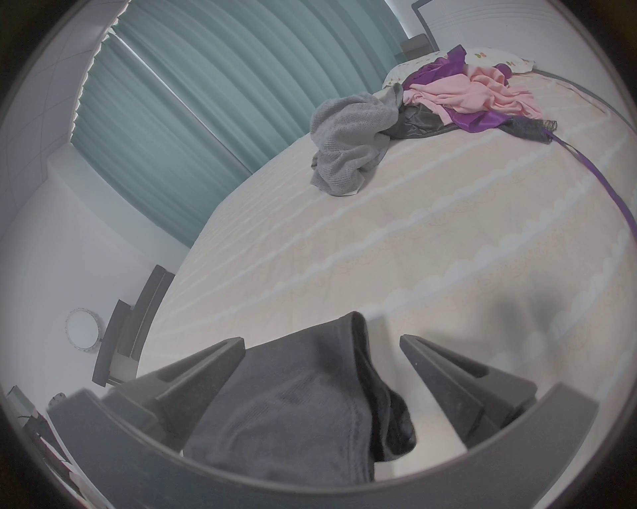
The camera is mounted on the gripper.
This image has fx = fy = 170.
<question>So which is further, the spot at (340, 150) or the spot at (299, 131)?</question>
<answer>The spot at (299, 131).</answer>
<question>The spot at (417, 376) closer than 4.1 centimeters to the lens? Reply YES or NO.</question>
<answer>NO.</answer>
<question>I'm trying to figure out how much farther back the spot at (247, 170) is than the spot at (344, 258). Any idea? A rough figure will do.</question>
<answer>Approximately 124 centimeters.</answer>
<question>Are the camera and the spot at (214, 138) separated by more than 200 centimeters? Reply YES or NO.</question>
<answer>NO.</answer>
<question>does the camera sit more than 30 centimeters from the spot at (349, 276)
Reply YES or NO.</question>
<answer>NO.</answer>
